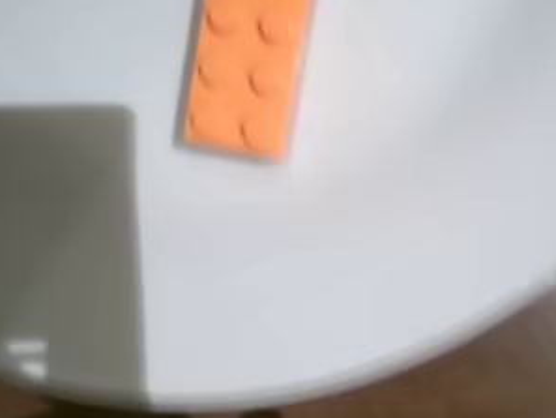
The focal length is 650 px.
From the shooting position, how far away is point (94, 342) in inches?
4.35

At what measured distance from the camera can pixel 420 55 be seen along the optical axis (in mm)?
123

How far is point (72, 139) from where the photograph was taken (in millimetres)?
130

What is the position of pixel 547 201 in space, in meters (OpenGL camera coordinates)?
(0.042, 0.001, -0.101)

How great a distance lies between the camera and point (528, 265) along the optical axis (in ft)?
0.32

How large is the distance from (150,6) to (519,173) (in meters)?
0.08

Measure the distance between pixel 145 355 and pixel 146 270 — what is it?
1.6 cm

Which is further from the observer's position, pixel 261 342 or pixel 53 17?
pixel 53 17

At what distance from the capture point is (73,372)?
0.354ft

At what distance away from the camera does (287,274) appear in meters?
0.11

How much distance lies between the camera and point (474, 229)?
0.338 ft

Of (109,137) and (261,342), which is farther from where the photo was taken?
(109,137)

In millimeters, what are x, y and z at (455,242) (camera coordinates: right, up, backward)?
(28, -5, -103)

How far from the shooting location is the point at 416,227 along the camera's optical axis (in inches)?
4.21

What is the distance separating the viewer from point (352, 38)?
0.412 ft

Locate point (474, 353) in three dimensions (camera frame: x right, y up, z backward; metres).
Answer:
(0.037, -0.027, -0.120)

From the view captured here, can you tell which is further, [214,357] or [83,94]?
[83,94]

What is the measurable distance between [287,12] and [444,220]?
44 millimetres

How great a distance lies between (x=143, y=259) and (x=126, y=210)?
1.1 cm

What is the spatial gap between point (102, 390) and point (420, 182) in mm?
64

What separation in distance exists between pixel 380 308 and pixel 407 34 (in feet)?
0.17
